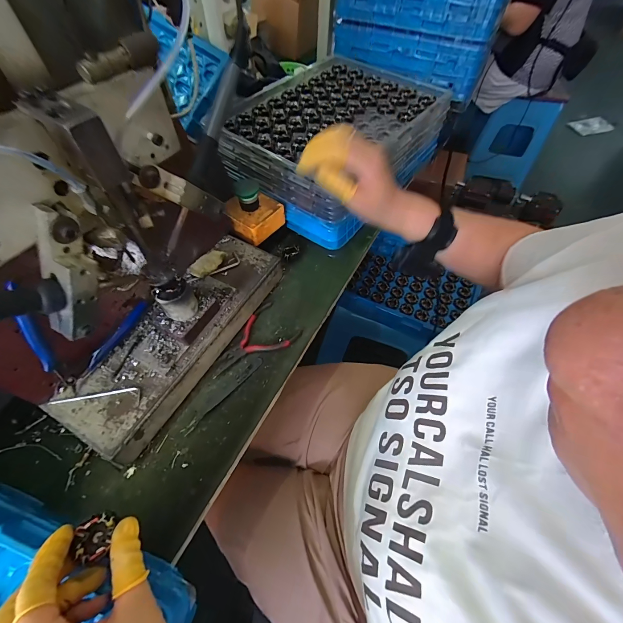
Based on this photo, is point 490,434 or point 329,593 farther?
point 329,593

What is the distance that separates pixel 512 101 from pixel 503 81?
109 millimetres

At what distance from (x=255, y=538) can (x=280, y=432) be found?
0.15 m

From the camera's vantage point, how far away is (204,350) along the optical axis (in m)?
0.35

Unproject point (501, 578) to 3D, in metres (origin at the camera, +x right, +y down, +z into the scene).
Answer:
(0.111, 0.155, 0.175)

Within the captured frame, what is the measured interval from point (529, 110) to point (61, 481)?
2.04 metres

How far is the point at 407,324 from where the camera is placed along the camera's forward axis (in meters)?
0.72

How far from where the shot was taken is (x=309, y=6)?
2.689 ft

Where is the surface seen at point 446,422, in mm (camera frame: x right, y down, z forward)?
(117, 96, 259)

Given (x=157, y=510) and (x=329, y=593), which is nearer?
(x=157, y=510)

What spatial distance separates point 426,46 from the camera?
0.70m

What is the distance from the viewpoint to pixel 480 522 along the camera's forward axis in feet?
0.67

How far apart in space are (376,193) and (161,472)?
1.270 ft

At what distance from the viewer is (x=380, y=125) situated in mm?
509

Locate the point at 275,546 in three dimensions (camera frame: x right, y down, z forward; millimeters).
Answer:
(-51, 331, 423)

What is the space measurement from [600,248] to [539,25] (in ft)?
4.95

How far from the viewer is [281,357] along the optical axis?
397 millimetres

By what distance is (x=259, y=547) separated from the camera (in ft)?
1.38

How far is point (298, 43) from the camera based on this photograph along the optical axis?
0.93 metres

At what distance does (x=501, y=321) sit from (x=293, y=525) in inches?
15.79

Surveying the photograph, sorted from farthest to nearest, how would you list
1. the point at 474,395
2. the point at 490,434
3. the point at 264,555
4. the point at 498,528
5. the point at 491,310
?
the point at 264,555 > the point at 491,310 > the point at 474,395 > the point at 490,434 > the point at 498,528

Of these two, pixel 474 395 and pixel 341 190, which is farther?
pixel 341 190

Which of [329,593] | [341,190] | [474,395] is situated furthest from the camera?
[329,593]
